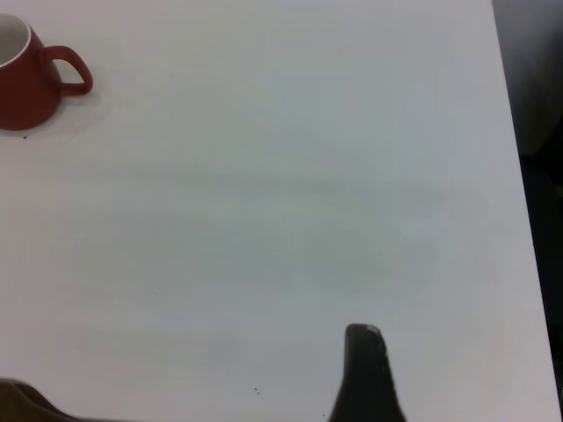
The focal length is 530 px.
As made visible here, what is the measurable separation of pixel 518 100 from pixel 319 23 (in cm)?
46.4

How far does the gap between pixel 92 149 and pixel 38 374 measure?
229 millimetres

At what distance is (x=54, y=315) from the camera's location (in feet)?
1.566

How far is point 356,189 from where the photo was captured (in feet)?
1.778

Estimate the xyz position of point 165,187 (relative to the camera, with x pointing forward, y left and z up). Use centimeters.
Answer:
(53.9, 11.2, 2.8)

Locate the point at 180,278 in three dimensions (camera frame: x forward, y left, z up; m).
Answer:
(0.495, 0.089, -0.058)

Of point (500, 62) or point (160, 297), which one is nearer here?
point (160, 297)

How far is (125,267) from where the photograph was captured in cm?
49.9

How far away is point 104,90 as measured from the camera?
595mm

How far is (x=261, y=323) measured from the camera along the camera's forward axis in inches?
18.77

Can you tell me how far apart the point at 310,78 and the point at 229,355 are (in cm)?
32.3

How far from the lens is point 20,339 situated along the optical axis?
46.6 cm

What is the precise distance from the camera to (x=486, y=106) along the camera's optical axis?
59.4 centimetres

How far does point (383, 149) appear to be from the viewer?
56.5 centimetres

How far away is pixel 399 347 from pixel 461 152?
0.733ft

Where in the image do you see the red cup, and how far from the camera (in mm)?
(26,84), 518 mm

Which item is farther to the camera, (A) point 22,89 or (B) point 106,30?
(B) point 106,30

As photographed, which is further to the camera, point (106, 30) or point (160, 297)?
point (106, 30)
